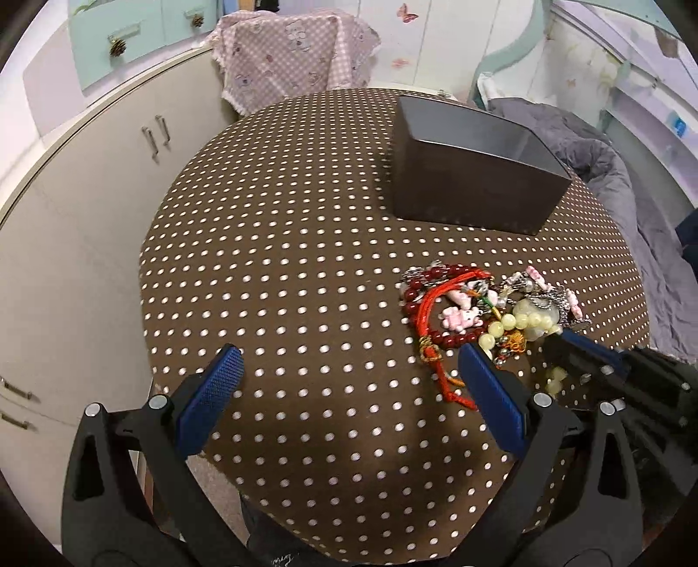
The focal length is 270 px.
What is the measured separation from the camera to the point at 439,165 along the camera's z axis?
0.155m

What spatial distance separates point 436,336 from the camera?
14.2 centimetres

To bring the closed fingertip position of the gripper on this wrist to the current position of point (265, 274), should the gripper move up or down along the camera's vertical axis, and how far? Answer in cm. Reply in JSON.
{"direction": "up", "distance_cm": 3.2}

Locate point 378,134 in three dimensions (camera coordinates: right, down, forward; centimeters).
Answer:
(3.1, -15.2, 27.4)

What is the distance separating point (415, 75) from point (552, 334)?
1719 mm

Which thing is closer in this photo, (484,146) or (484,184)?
(484,184)

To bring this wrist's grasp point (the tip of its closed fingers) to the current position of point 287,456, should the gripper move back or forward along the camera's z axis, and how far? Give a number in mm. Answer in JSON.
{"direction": "back", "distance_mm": 27}

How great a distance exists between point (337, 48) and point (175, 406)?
1001 millimetres

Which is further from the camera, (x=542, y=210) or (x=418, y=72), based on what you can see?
(x=418, y=72)

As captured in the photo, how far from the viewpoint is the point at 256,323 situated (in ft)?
0.467

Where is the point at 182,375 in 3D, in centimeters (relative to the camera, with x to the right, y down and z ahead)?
(-9.3, 5.8, 12.0)

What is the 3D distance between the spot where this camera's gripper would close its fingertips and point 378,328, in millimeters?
23

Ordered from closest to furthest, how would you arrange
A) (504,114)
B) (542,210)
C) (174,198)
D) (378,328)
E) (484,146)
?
(378,328), (542,210), (174,198), (484,146), (504,114)

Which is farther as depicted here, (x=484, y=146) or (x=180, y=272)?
(x=484, y=146)

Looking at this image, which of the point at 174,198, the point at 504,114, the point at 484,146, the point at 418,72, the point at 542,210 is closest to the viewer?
the point at 542,210

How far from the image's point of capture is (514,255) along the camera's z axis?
18.6 centimetres

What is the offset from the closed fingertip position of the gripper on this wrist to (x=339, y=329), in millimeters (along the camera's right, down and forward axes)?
(-6, -3, 14)

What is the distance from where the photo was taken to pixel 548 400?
2.40 inches

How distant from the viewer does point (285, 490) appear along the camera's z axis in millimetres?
93

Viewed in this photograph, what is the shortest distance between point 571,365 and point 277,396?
15.5 cm

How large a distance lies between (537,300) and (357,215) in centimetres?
14.5

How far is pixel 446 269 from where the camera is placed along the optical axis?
162 millimetres

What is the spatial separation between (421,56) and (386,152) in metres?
1.530

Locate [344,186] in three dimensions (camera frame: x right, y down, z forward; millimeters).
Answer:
(-5, -69, 214)

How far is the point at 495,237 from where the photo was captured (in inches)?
7.69

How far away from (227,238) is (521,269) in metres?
0.219

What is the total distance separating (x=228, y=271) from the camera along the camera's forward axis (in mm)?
160
